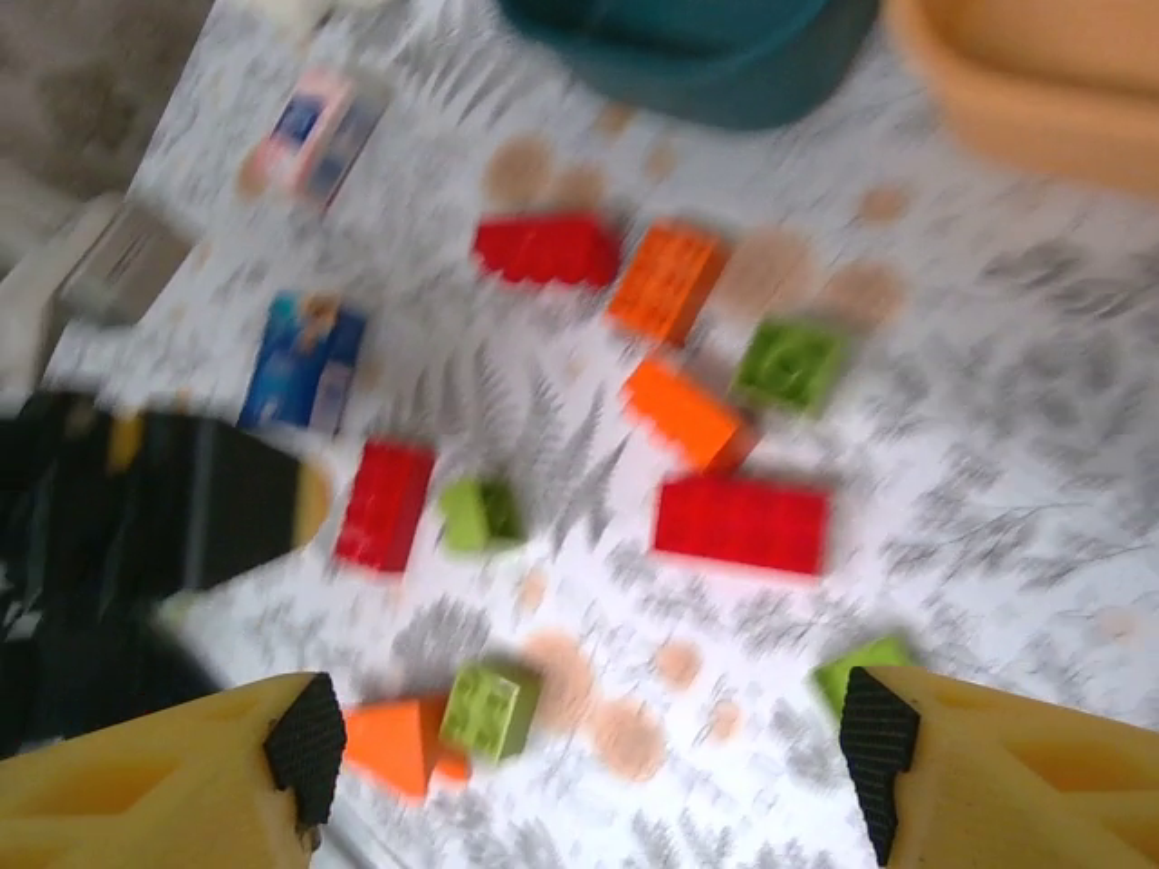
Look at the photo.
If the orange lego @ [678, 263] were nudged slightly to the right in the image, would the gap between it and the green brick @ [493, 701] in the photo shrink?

no

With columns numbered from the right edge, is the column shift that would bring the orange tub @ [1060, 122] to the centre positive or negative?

positive

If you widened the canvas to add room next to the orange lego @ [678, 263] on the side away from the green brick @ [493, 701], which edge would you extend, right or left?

right

